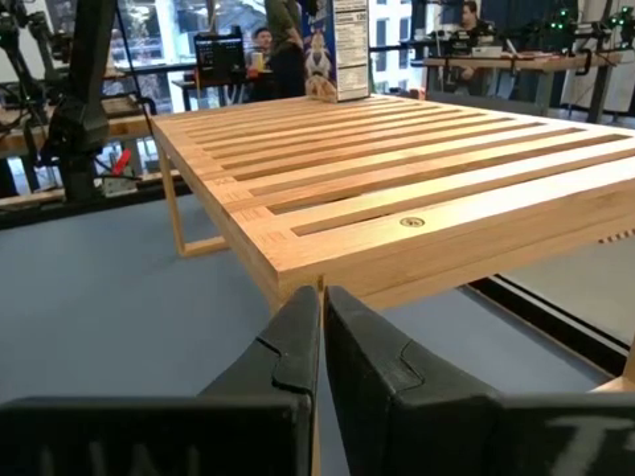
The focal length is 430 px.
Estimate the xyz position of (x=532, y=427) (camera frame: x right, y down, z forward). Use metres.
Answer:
(0.017, 0.015, 0.036)

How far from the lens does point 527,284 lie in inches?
18.41

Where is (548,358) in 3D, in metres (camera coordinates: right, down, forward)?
(0.191, 0.101, 0.370)

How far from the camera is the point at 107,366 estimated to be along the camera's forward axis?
353mm

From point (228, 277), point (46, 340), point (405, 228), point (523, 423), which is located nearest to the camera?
point (523, 423)

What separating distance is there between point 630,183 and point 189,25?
3653mm

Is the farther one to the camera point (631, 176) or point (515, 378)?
point (515, 378)

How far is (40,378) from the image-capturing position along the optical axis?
1.119ft

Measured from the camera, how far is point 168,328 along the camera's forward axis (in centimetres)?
40.1

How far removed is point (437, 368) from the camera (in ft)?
0.218

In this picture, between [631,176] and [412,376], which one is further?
[631,176]

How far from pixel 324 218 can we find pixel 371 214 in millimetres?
18

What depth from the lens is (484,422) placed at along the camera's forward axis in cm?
3.9

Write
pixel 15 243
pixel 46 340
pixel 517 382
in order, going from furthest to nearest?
pixel 15 243 > pixel 46 340 > pixel 517 382

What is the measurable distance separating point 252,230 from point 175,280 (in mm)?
375

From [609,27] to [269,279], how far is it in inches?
148.21

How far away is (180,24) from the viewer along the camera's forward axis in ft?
10.619

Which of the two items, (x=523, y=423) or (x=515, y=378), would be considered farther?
(x=515, y=378)

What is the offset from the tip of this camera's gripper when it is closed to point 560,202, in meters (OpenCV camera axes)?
(0.084, -0.031, 0.050)

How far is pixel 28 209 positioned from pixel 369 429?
0.820 metres

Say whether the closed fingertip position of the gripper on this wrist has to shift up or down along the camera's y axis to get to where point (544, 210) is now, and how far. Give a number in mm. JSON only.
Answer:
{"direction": "up", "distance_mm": 28}

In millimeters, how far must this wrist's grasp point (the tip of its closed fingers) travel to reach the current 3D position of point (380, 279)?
32

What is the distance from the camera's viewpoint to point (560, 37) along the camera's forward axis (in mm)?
3049

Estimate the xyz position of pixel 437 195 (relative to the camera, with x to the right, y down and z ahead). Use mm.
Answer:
(45, -17, 168)

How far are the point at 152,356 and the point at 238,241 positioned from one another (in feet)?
0.844

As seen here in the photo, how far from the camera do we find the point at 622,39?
313.8 cm

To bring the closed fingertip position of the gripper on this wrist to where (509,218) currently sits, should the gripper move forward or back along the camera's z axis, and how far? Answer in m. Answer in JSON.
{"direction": "forward", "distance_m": 0.041}
